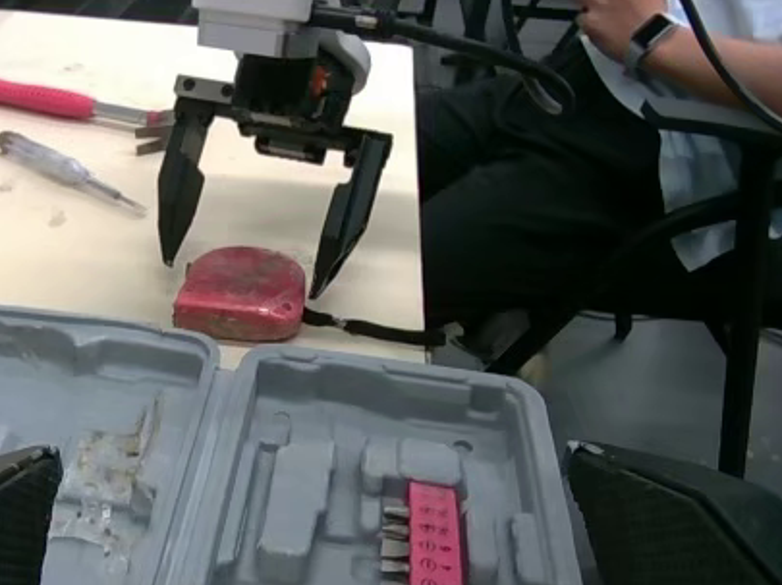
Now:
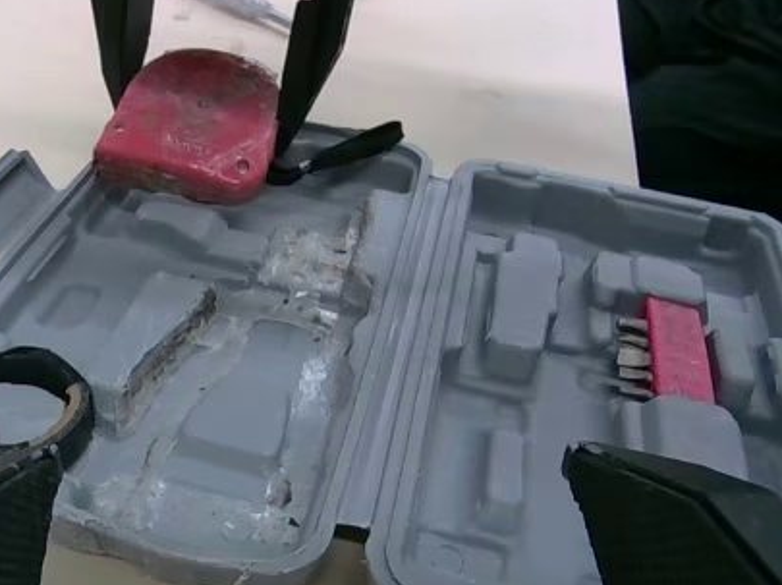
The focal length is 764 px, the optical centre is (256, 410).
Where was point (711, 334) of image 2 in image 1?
[464, 515]
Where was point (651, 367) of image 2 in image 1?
[408, 559]
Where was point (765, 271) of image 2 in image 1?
[518, 438]
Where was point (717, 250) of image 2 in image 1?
[483, 412]
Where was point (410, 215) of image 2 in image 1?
[195, 415]
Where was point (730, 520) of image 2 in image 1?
on the gripper
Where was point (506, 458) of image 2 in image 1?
out of view
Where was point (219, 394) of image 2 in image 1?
out of view
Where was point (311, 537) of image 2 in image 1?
out of view
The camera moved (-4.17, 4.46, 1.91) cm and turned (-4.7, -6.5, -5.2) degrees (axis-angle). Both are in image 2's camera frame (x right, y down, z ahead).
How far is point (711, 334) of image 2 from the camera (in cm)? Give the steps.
Match in image 1: (464, 515)
Lens distortion: small
With the camera's turn undone = (464, 515) rotated by (4.7, 6.5, 5.2) degrees = (550, 477)
Parallax in x = 550 - 711 = -161 px
Pixels from centre = 550 - 256 = 294 px
Depth = (focal length * move right - pixels from centre * move ahead) / parallax = (764 * (-4.17) - 294 * 1.91) / (-161) = (-3185.88 - 561.54) / (-161) = -3747.42 / (-161) = 23.3 cm
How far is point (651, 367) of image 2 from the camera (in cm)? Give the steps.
Match in image 1: (408, 559)
Lens distortion: small
With the camera's turn undone = (408, 559) rotated by (4.7, 6.5, 5.2) degrees = (486, 515)
Parallax in x = 486 - 651 = -165 px
Pixels from centre = 486 - 256 = 230 px
Depth = (focal length * move right - pixels from centre * move ahead) / parallax = (764 * (-4.17) - 230 * 1.91) / (-165) = (-3185.88 - 439.3) / (-165) = -3625.18 / (-165) = 22.0 cm
